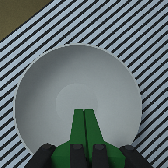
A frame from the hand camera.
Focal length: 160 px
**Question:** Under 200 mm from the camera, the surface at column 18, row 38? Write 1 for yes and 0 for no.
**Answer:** 0

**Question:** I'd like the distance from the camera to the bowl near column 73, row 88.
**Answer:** The depth is 307 mm.

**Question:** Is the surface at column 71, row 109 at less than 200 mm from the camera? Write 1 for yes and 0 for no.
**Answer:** 0

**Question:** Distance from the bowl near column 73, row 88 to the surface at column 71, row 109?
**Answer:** Somewhere around 38 mm.

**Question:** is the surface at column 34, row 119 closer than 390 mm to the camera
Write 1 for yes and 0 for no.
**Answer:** 1

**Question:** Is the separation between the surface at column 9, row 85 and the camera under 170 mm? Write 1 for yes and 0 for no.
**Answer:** 0

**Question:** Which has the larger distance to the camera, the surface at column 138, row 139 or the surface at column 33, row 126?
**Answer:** Looks like the surface at column 138, row 139.

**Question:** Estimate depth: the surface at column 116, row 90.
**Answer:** 292 mm from the camera.

